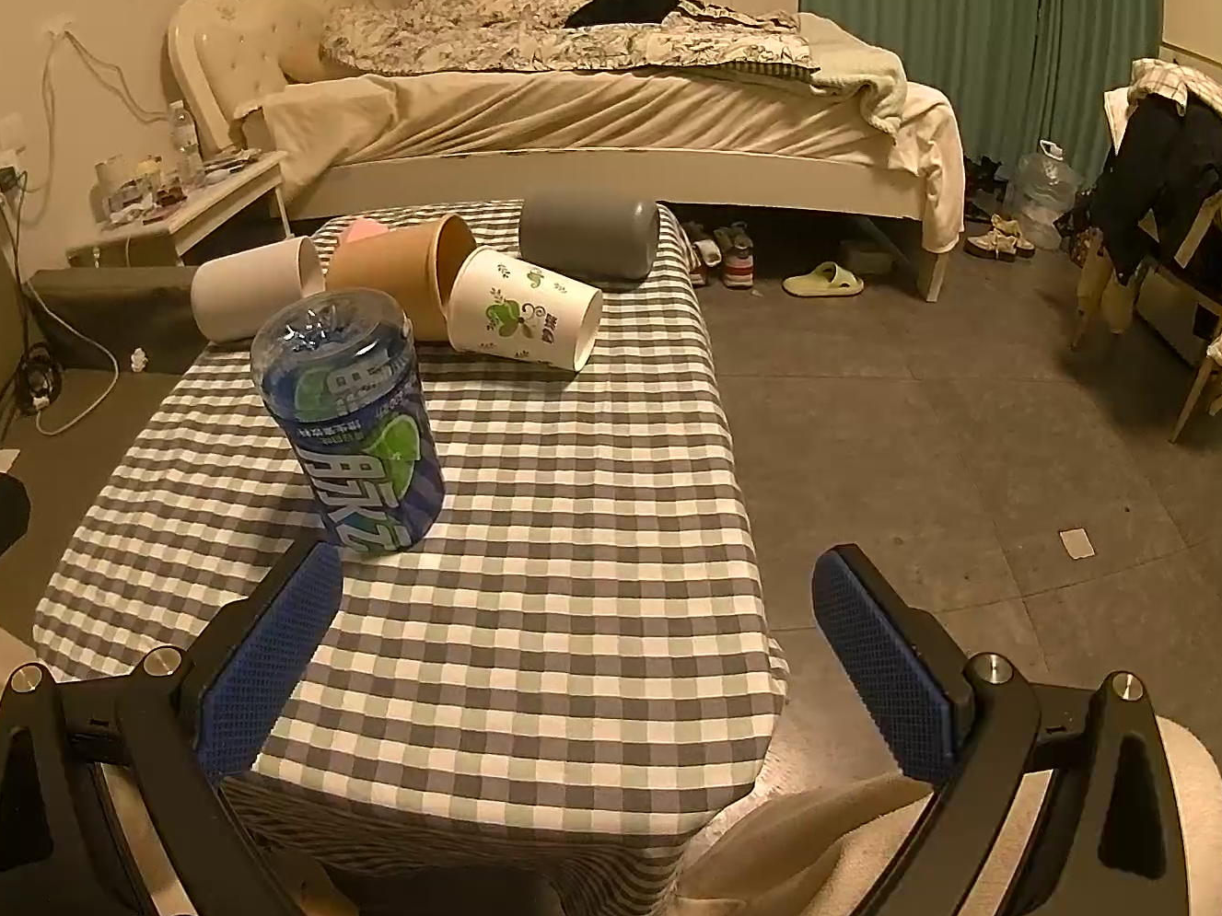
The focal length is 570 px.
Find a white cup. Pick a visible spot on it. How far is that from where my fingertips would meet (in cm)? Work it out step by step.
Where the fingertips would meet: at (584, 535), depth ≈ 12.9 cm
White cup: at (511, 307), depth ≈ 32.9 cm
Forward = object depth - fingertip depth = 32.9 - 12.9 = 20.0 cm
Right of the fingertips ≈ -4.1 cm
Down from the fingertips ≈ -7.9 cm
Distance = sqrt(forward^2 + right^2 + down^2) = sqrt(20.0^2 + (-4.1)^2 + (-7.9)^2) = 21.9 cm
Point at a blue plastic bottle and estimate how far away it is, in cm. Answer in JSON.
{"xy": [337, 356], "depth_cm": 20.0}
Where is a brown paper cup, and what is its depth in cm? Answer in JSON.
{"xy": [413, 265], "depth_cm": 33.4}
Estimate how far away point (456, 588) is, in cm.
23.5
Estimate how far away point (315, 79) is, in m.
1.445
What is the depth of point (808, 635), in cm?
70.9
